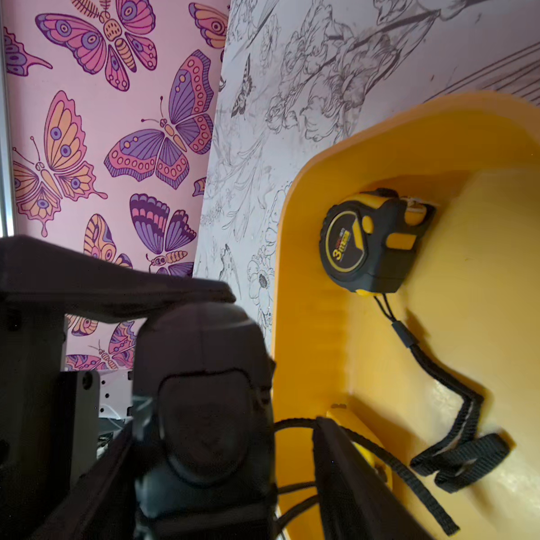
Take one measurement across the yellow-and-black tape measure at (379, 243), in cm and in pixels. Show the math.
Actual span ~ 6.2 cm
Edges: (324, 219), (415, 259)
Span in the image = sqrt((415 - 324)**2 + (259 - 219)**2) = 99 px
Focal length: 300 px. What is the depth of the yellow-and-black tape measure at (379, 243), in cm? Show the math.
Depth = focal length * actual span / span in the image = 300 * 6.2 / 99 = 18.8 cm
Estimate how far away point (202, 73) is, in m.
0.638
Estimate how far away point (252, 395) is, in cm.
7.6
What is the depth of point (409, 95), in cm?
20.5
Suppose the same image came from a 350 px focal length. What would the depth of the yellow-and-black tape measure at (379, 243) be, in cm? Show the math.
Depth = focal length * actual span / span in the image = 350 * 6.2 / 99 = 21.9 cm
